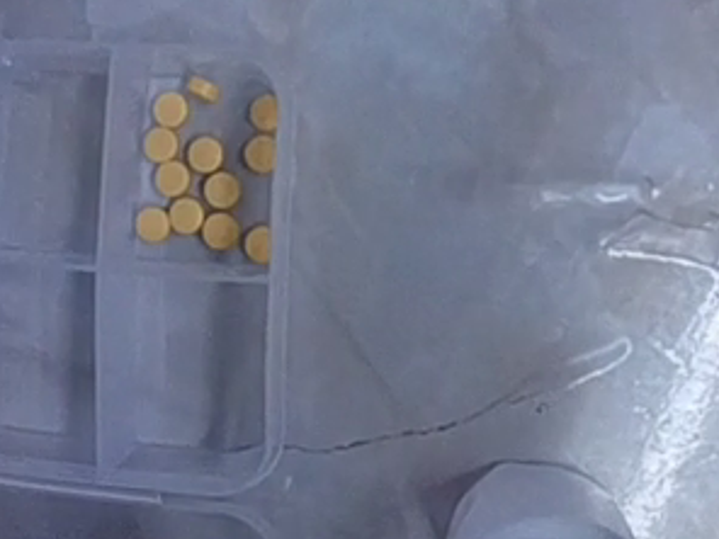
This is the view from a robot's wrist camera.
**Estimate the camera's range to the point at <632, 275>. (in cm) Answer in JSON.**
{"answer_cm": 13.6}

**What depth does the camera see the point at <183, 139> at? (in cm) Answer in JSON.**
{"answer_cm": 13.7}

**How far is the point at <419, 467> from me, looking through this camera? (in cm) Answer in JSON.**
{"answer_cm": 13.9}

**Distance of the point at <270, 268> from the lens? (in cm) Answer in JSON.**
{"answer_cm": 13.8}

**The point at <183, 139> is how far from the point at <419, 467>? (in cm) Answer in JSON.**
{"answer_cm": 6.5}

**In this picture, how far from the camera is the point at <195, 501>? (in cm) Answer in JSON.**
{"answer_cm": 14.1}

